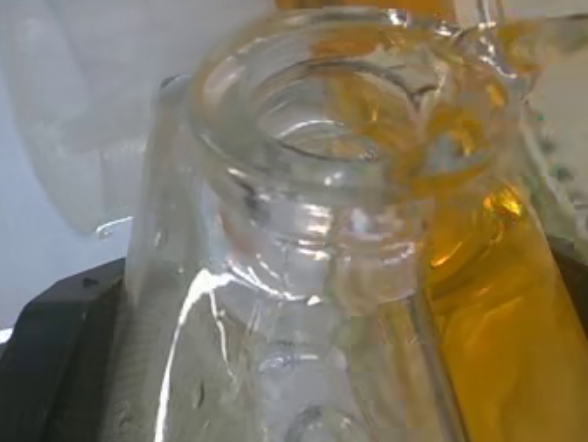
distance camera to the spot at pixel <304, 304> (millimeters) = 77
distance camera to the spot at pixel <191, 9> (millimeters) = 377
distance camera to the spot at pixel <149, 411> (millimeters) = 72
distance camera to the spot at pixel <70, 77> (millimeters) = 364
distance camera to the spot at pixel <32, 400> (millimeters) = 63
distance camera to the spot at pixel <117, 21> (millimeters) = 374
